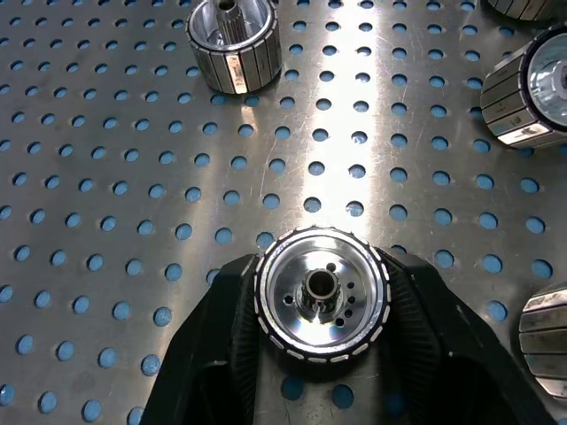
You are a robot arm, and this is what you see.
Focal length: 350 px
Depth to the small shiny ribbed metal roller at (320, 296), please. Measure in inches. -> 3.8
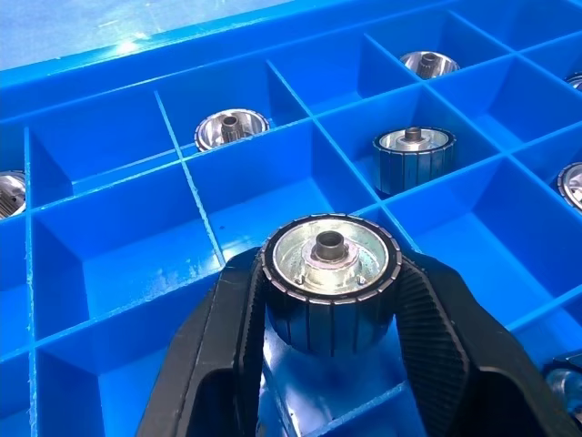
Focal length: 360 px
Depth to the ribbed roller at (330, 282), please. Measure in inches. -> 3.3
